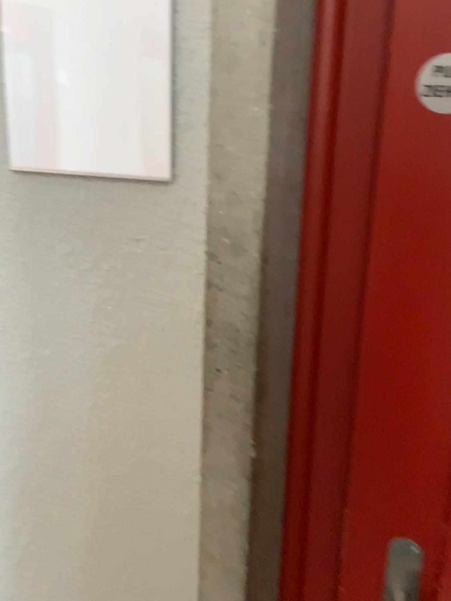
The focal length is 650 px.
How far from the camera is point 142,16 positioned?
2.19ft

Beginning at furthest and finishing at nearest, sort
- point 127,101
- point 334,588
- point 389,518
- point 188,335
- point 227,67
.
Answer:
point 334,588
point 389,518
point 188,335
point 127,101
point 227,67

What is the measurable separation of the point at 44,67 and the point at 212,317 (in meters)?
0.34

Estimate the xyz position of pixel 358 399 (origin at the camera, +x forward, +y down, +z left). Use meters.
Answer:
(0.79, 0.12, -0.16)

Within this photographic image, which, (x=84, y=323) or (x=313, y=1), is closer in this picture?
(x=313, y=1)

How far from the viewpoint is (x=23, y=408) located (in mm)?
878

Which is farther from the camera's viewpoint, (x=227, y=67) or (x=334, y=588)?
(x=334, y=588)

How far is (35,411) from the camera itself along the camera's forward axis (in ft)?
2.86

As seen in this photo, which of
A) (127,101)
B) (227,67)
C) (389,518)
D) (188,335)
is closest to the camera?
(227,67)

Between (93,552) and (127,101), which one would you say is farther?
(93,552)

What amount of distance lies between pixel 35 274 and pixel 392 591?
0.59 m

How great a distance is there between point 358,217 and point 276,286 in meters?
0.12

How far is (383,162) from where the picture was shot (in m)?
0.69

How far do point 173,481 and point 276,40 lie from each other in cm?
54

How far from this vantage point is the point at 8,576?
3.21 ft

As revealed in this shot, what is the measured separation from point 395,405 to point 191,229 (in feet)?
1.03

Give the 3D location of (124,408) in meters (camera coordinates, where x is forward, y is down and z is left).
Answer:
(0.82, 0.14, 0.13)

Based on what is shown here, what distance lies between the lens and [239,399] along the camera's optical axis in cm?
72

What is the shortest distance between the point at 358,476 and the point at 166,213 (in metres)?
0.39

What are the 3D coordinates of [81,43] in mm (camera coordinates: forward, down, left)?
(699, -286, 160)

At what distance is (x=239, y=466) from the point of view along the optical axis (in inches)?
29.6

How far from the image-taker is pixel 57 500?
0.90 m

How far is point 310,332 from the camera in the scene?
78 cm
